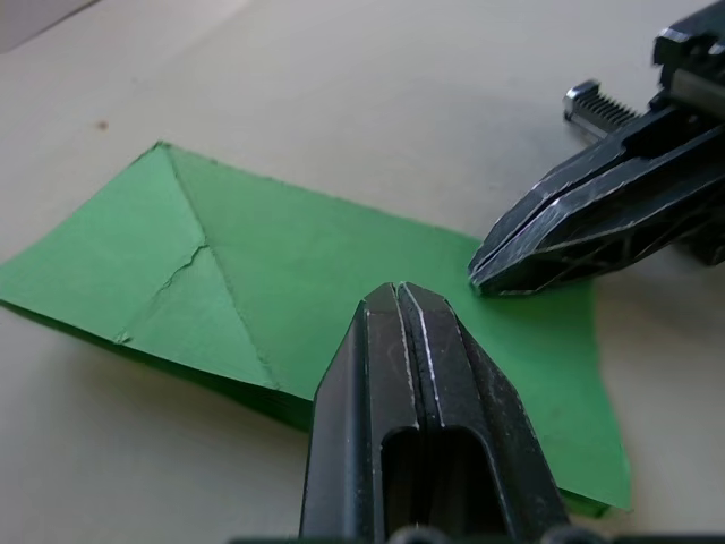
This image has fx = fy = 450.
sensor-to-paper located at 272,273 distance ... 10.9 cm
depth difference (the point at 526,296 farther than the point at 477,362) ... 5.4 cm
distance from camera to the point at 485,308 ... 11.7 cm
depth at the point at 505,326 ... 11.5 cm
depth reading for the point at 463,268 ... 12.7 cm
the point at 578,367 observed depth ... 11.0 cm
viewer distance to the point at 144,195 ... 12.0 cm
